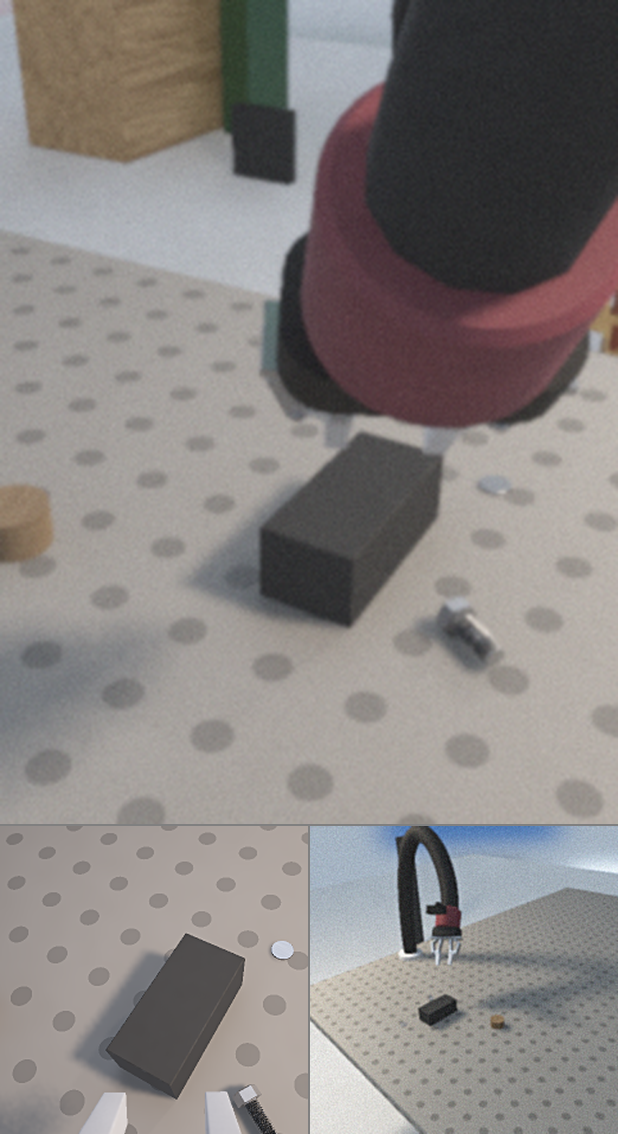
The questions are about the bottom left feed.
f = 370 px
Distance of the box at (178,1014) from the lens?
approximately 0.238 m
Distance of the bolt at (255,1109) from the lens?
approximately 0.228 m
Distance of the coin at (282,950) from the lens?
approximately 0.293 m
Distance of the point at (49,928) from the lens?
approximately 0.343 m
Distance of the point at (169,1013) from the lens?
approximately 0.240 m
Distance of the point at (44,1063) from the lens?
approximately 0.280 m
